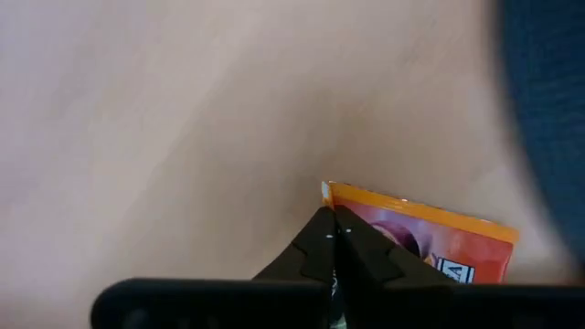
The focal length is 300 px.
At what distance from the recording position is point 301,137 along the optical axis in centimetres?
9.6

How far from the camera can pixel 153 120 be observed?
0.325ft

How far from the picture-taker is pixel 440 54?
3.52 inches

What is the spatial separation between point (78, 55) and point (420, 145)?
0.116 metres

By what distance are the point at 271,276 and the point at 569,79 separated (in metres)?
0.101

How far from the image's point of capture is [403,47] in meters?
0.090

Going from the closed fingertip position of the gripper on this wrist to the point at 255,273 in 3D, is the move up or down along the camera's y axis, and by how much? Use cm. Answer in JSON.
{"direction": "down", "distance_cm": 1.9}

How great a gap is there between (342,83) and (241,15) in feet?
0.124

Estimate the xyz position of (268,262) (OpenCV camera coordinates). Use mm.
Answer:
(-9, 34, 104)

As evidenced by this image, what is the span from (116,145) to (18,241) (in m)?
0.056

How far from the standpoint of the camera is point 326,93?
94 millimetres

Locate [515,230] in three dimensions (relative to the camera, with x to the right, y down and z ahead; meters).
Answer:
(0.073, 0.021, 0.096)

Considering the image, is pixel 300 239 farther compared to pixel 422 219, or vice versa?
pixel 422 219

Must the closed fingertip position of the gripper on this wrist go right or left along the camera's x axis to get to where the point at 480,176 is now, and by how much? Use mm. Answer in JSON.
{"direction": "right", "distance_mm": 49}

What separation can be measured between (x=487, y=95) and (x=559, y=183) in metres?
0.036

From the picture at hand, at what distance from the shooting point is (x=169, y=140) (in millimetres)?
100

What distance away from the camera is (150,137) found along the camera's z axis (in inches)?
3.94

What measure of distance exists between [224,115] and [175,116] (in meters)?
0.017

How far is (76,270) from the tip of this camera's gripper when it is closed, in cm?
9.5

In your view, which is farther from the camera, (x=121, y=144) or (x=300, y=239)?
(x=121, y=144)

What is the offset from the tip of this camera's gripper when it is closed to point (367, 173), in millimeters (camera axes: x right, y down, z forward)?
(14, -17, -13)

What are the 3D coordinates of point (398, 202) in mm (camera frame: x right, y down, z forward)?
(34, 12, 97)

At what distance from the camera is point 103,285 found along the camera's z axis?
0.111 m

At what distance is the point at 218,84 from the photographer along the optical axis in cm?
9.6
